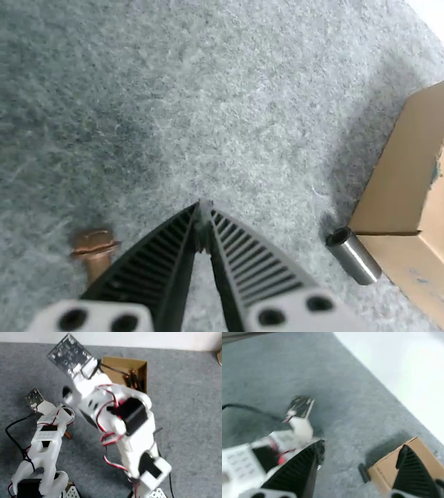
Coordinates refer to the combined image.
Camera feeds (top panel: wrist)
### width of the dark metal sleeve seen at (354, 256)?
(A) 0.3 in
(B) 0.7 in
(B) 0.7 in

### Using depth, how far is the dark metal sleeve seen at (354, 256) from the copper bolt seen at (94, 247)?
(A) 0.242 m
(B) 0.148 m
(B) 0.148 m

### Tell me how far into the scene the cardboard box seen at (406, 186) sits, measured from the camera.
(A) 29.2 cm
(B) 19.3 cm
(B) 19.3 cm

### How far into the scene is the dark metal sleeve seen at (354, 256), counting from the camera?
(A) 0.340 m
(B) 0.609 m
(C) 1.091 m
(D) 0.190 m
(D) 0.190 m

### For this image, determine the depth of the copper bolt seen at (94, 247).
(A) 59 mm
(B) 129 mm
(B) 129 mm

